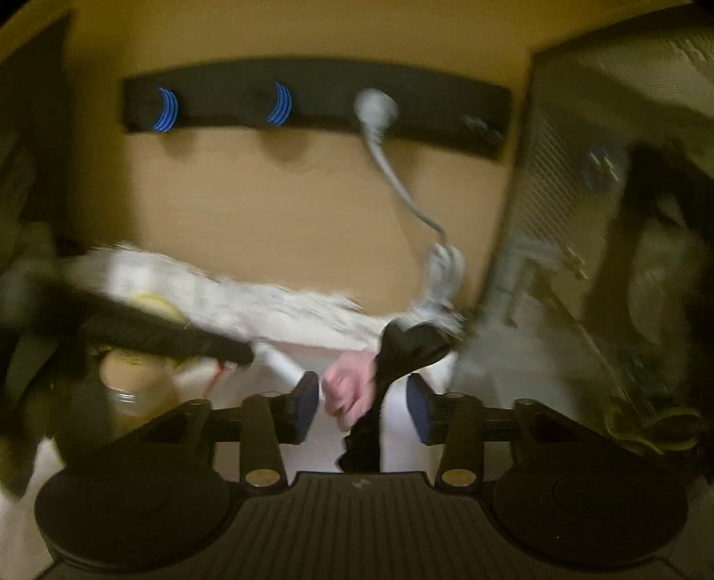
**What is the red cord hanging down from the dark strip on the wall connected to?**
The cord hanging from the strip is white or light grey, not red, and it is connected to a plug in the strip.

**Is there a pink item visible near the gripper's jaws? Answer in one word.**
Yes

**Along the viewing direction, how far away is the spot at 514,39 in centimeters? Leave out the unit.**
23.5

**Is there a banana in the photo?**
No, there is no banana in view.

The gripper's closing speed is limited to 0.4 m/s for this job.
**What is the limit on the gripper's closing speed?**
0.4 m/s

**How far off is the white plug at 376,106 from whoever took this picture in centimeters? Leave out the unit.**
24.7

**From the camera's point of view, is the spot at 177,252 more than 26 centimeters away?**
Yes.

